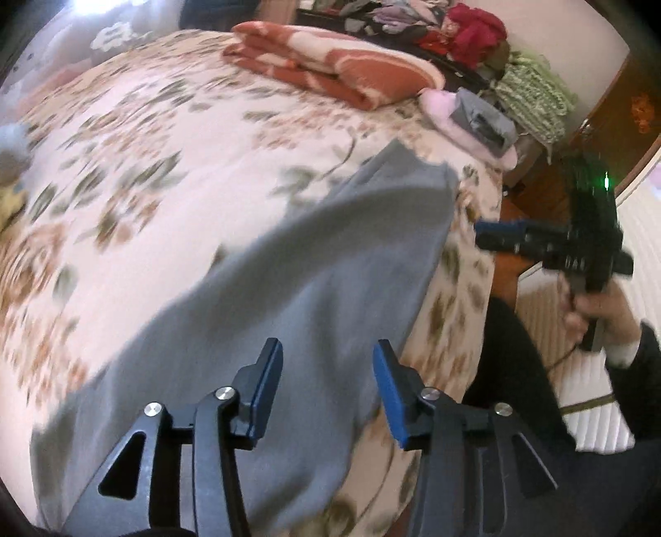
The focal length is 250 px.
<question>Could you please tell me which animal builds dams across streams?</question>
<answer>The beaver</answer>
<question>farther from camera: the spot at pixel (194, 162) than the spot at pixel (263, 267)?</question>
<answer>Yes.</answer>
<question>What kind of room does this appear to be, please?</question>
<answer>A bedroom</answer>
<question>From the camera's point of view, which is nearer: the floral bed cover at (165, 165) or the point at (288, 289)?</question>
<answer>The closer one is the point at (288, 289).</answer>
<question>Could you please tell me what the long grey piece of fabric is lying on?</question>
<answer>The floral bedspread</answer>
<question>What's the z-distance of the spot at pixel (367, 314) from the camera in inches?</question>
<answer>7.7 in or so.</answer>
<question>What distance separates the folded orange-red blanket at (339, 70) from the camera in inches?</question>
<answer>Roughly 14.7 in from the viewpoint.</answer>
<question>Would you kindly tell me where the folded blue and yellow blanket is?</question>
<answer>The folded blanket is orange-red and white, at the far edge of the bed.</answer>
